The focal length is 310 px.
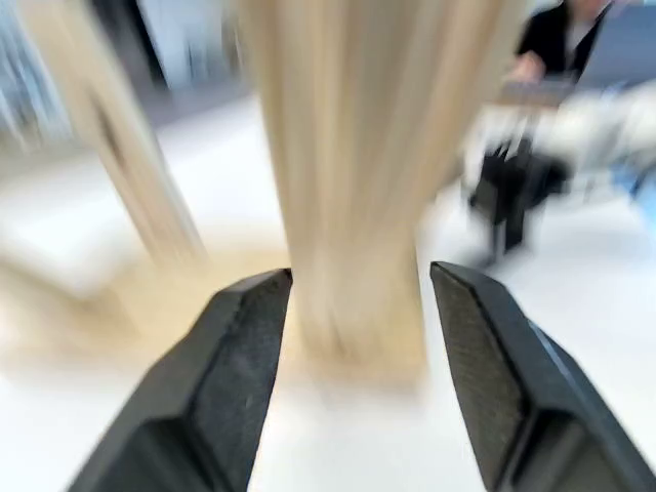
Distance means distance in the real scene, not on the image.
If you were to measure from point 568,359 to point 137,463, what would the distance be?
0.076m

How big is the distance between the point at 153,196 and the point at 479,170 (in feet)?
0.853

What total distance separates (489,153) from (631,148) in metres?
0.121

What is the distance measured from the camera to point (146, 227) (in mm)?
247

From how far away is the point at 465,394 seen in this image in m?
0.074

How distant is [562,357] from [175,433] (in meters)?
0.069

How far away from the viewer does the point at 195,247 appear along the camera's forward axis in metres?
0.285

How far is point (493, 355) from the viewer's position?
6.0 cm

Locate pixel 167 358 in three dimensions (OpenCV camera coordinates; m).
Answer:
(-0.034, 0.018, 0.060)

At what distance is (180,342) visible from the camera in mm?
63

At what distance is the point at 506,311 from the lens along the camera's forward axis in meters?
0.064

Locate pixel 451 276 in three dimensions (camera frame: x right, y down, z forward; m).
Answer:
(0.028, 0.004, 0.081)

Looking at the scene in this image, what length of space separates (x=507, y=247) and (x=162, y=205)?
0.278 m

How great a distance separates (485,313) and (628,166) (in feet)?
1.006

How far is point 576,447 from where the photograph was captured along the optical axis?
50 millimetres

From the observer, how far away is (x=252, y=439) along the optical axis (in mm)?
68

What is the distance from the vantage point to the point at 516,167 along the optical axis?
23.9 cm

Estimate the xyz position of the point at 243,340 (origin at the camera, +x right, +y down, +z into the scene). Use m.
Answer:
(-0.022, 0.017, 0.066)
